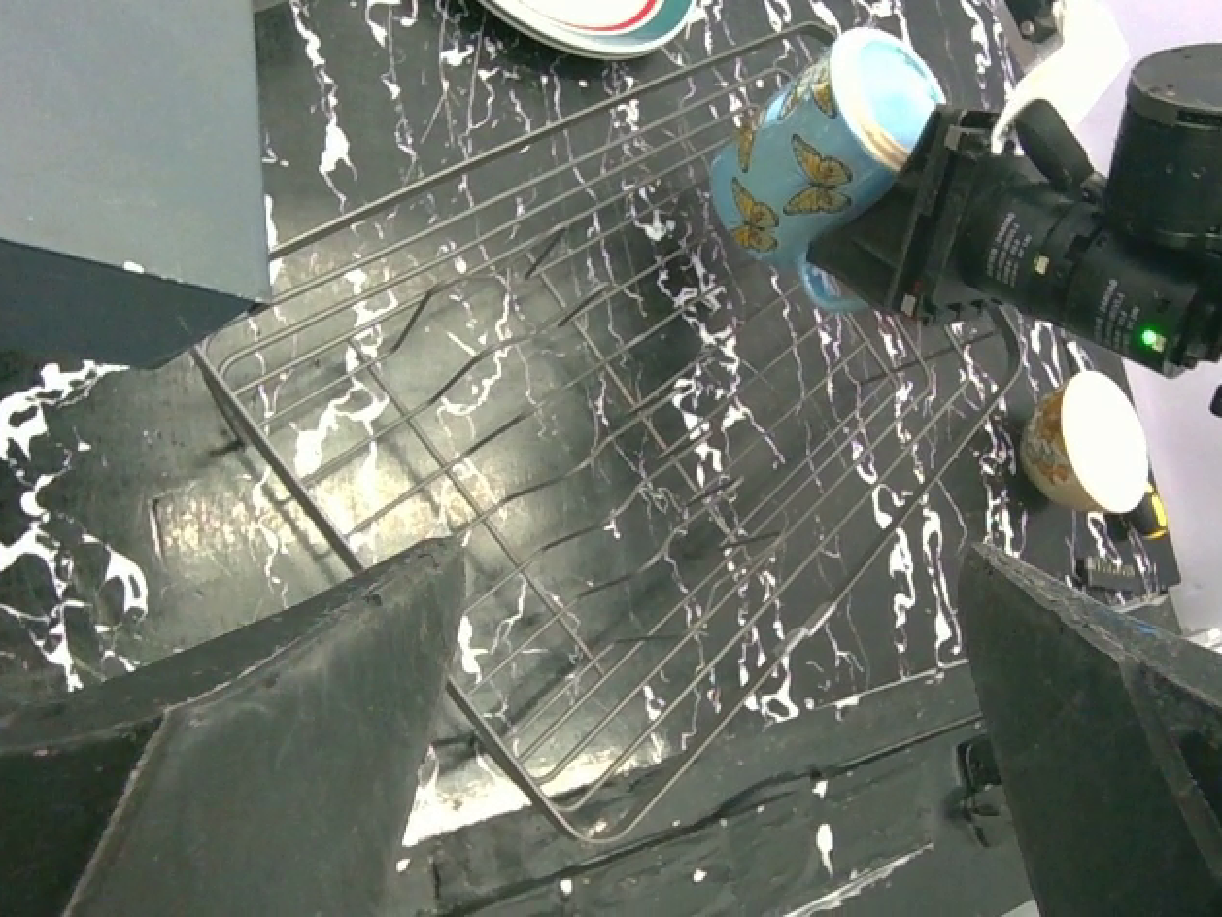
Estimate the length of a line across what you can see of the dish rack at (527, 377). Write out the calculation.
Physical span ≈ 34.9 cm
Opposite edges: (475, 156), (830, 616)
Span in the image = √((830 − 475)² + (616 − 156)²) = 581 px
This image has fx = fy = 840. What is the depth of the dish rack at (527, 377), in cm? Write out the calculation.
Depth = focal length × physical span / span in the image = 840 × 34.9 / 581 = 50.5 cm
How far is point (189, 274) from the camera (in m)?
0.15
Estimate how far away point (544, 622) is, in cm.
43.7
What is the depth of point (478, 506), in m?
0.43
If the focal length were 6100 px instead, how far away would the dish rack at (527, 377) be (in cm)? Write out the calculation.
Depth = focal length × physical span / span in the image = 6100 × 34.9 / 581 = 366.4 cm
